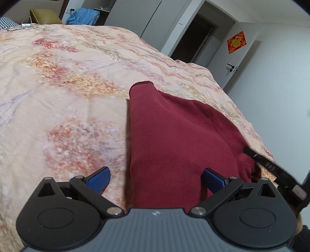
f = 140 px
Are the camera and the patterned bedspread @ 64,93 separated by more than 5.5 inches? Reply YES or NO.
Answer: YES
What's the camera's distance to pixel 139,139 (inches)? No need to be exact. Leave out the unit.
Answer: 6
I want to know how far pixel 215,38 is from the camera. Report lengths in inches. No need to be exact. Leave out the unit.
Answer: 128
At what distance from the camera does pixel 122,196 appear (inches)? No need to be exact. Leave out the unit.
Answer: 5
